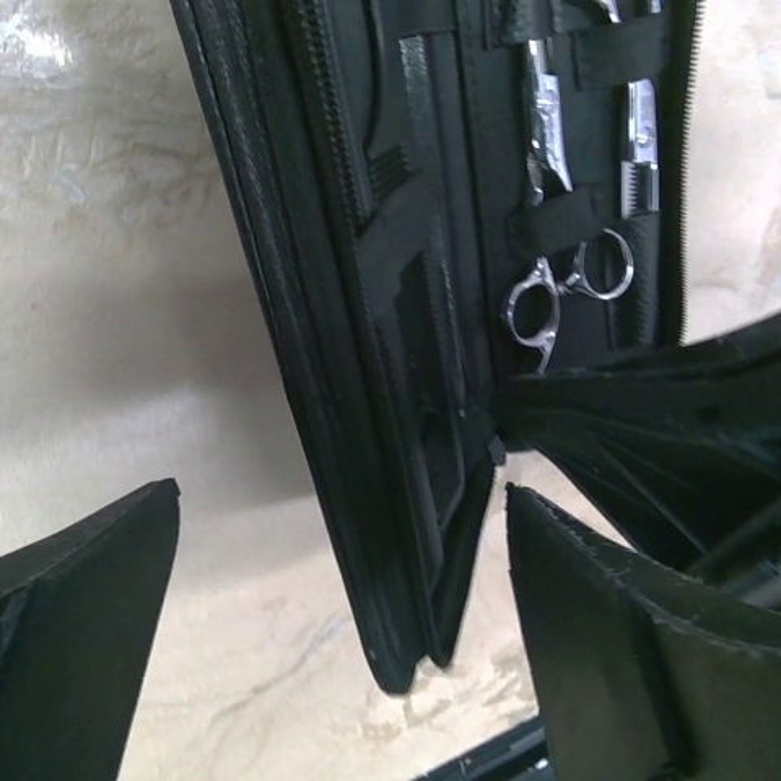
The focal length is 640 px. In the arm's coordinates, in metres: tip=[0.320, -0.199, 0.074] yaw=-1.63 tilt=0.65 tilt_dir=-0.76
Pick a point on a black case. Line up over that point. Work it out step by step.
Black case: pixel (370, 121)
Spot straight below the gripper: (340, 500)
Offset right in the image ≈ 0.017 m
Offset up in the image ≈ 0.082 m
Image right, in the arm's axes = (cos(yaw), sin(yaw)) = (cos(-1.63), sin(-1.63)) = (-0.059, -0.998)
Image up, in the arm's axes = (-sin(yaw), cos(yaw)) = (0.998, -0.059)
Move = offset right × image right + offset up × image up = 0.017 × (-0.059, -0.998) + 0.082 × (0.998, -0.059) = (0.081, -0.022) m
Target = tip + move = (0.320, -0.199) + (0.081, -0.022) = (0.401, -0.221) m
Distance to move = √(0.081² + (-0.022)²) = 0.084 m
Lined up to begin with (within 0.02 m)? 0.084 ≥ 0.02, so no
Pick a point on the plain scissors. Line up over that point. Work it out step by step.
Plain scissors: pixel (547, 155)
Spot straight below the gripper: (340, 500)
Offset right in the image ≈ 0.097 m
Offset up in the image ≈ 0.077 m
Image right, in the arm's axes = (cos(yaw), sin(yaw)) = (cos(-1.63), sin(-1.63)) = (-0.059, -0.998)
Image up, in the arm's axes = (-sin(yaw), cos(yaw)) = (0.998, -0.059)
Move = offset right × image right + offset up × image up = 0.097 × (-0.059, -0.998) + 0.077 × (0.998, -0.059) = (0.071, -0.101) m
Target = tip + move = (0.320, -0.199) + (0.071, -0.101) = (0.391, -0.300) m
Distance to move = √(0.071² + (-0.101)²) = 0.123 m
Lined up to begin with (within 0.02 m)? 0.123 ≥ 0.02, so no
